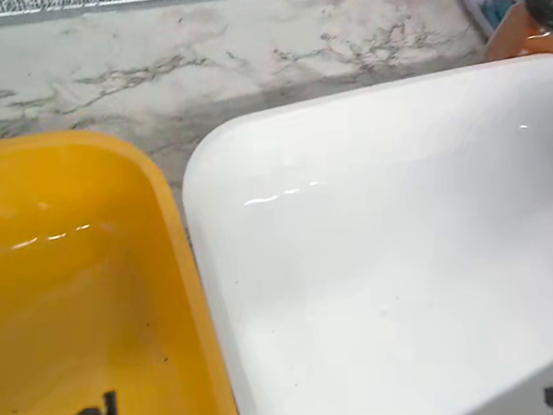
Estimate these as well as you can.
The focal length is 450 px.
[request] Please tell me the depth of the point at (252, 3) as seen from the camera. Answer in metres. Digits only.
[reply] 0.409
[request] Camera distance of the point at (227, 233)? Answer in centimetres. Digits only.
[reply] 30.3
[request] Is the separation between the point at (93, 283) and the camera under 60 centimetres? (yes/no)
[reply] yes
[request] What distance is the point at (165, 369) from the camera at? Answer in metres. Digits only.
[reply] 0.264
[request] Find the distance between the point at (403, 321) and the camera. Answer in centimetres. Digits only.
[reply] 29.3
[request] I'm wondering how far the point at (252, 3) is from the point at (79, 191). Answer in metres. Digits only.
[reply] 0.236
